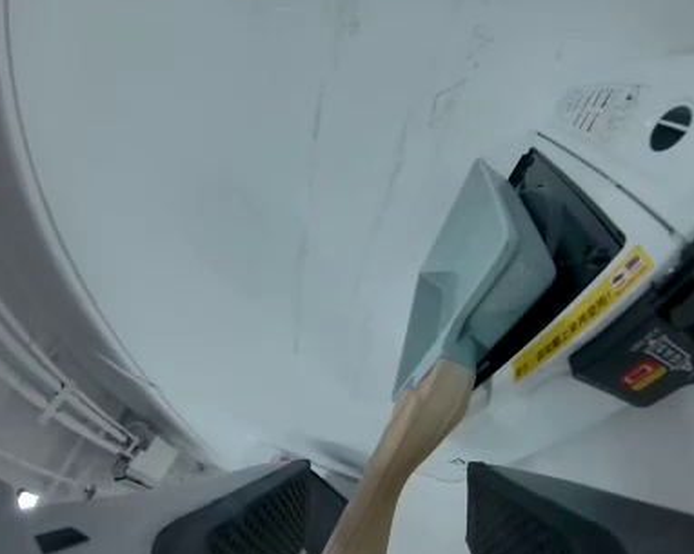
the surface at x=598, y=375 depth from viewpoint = 8.0 cm.
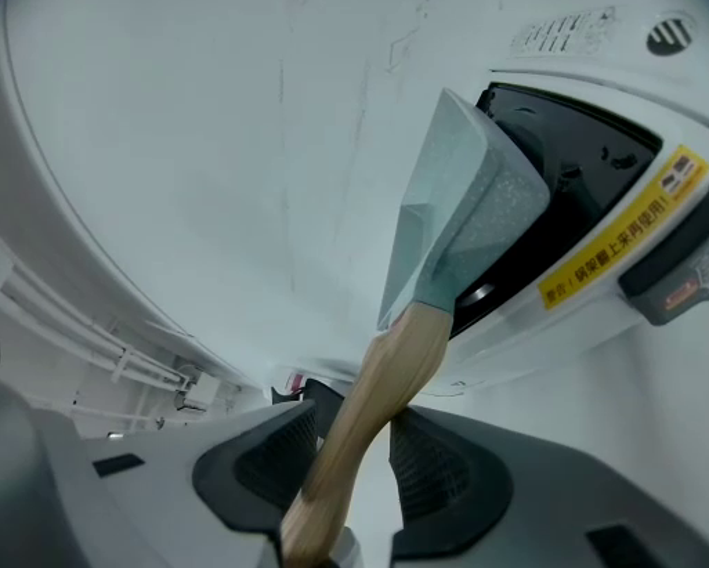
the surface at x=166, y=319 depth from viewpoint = 123.6 cm.
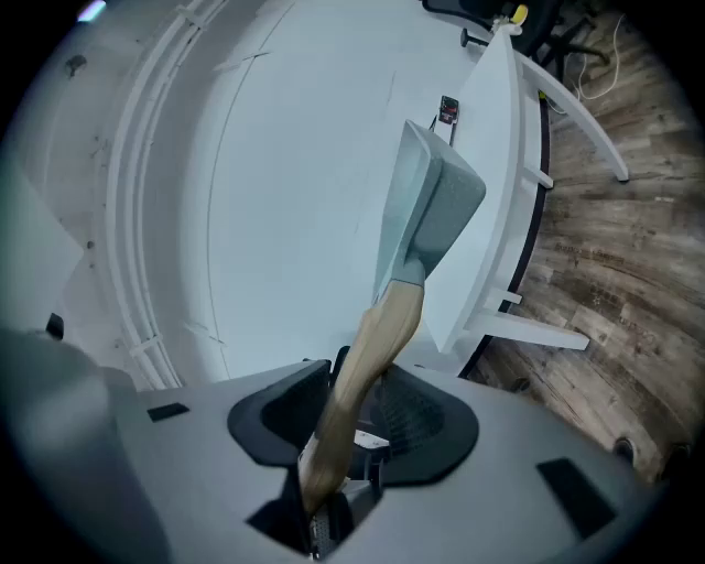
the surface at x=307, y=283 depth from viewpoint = 101.0 cm.
